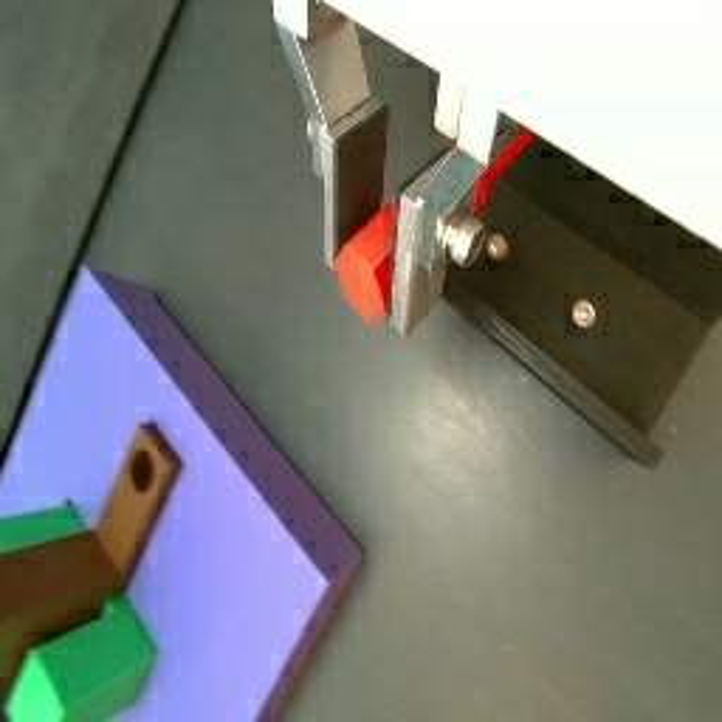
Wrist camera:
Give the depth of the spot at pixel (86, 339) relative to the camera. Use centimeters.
About 29.1 centimetres.

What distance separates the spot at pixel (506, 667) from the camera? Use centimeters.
About 23.1 centimetres.

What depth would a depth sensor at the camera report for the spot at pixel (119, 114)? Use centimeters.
About 35.2 centimetres.

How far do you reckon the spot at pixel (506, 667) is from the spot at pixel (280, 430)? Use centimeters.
About 16.7 centimetres.

